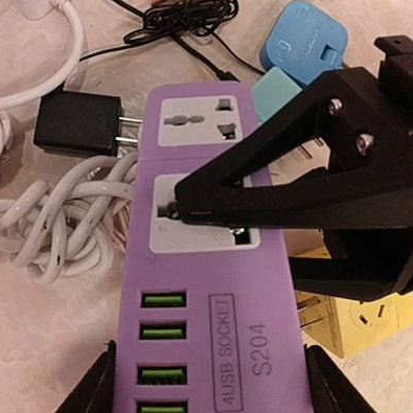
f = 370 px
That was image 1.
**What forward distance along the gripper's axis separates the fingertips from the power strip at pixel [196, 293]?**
The approach-axis offset between the TCP and the power strip at pixel [196, 293] is 0.01 m.

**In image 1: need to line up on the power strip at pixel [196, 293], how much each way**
For a straight-on approach to the power strip at pixel [196, 293], shift the end effector 0.00 m left and 0.02 m up.

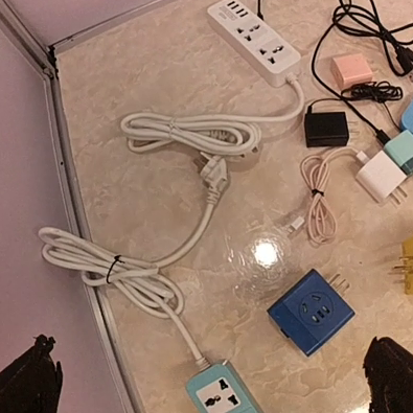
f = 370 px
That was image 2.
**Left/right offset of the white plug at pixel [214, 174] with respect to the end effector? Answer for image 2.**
The side-to-side move that centers the gripper on the white plug at pixel [214, 174] is 0.01 m right.

